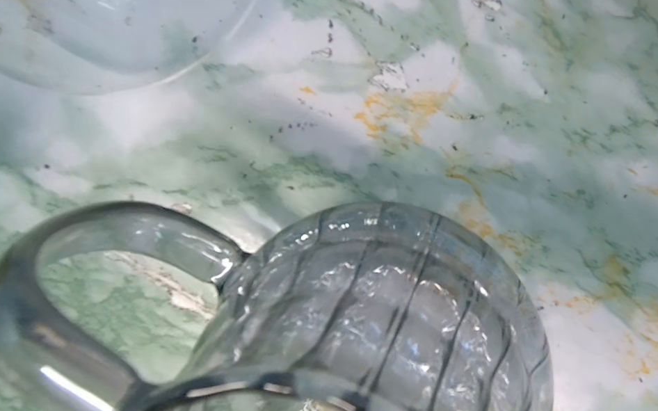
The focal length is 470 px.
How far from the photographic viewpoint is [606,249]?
141mm

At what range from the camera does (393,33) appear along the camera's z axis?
15.9 cm

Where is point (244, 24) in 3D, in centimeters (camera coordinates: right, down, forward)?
(-2.6, -5.8, 17.6)

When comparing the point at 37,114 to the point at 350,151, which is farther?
the point at 37,114

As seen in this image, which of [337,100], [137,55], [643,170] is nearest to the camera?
[643,170]

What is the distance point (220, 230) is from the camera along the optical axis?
0.185 metres

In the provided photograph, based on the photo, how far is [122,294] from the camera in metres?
0.199

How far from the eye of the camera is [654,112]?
132 millimetres

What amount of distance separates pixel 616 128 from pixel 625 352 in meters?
0.075

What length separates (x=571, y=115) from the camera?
0.464 ft

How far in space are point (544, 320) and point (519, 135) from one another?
62 millimetres

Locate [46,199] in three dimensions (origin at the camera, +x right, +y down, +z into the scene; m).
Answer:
(-0.092, -0.002, 0.205)

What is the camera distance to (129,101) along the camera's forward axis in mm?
192

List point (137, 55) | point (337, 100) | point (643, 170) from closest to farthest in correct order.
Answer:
point (643, 170) < point (337, 100) < point (137, 55)

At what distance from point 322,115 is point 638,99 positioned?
0.356 feet

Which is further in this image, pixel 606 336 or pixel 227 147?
pixel 227 147

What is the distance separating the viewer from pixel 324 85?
0.553ft

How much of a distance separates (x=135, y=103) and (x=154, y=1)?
0.033 metres

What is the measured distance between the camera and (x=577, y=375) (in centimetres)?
14.8

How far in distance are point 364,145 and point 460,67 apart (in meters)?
0.042

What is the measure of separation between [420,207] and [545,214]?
0.044 m

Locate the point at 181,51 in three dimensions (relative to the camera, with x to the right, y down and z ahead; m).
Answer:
(-0.046, -0.049, 0.184)
